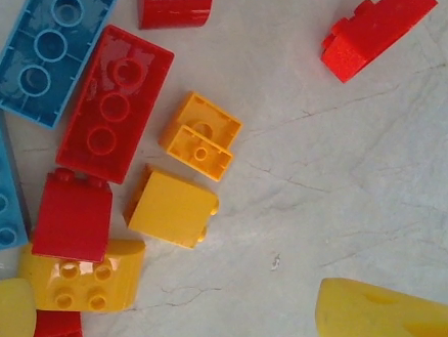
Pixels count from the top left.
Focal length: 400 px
Is the red lego at (360,38) too far for the gripper's fingertips, given they can travel 79 mm at most? Answer: yes
Would a person carrying the blue lego at (68,8) over to the red lego at (360,38) have to move it toward the right or the left side of the photo? Answer: right
Does a forward move of 62 mm leave the gripper's fingertips short of the blue lego at (68,8)? Answer: yes
